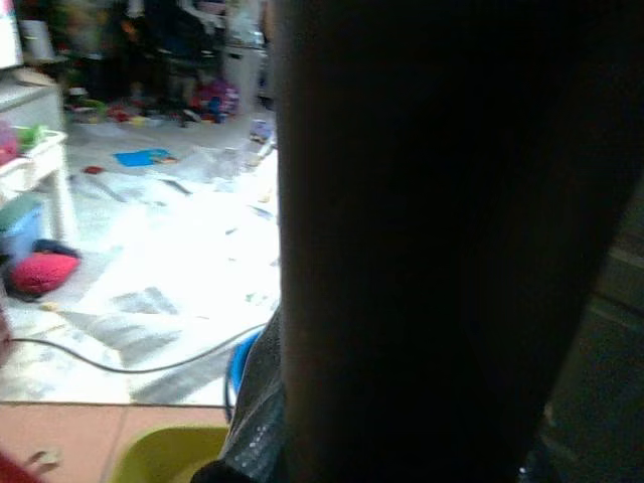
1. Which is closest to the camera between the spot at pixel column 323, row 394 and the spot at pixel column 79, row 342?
the spot at pixel column 323, row 394
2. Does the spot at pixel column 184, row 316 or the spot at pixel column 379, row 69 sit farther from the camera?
the spot at pixel column 184, row 316
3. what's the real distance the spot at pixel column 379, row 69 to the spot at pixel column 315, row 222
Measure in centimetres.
2.8 cm
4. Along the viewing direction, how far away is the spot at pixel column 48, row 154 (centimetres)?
118.3 cm
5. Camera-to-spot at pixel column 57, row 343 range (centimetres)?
104.3 cm
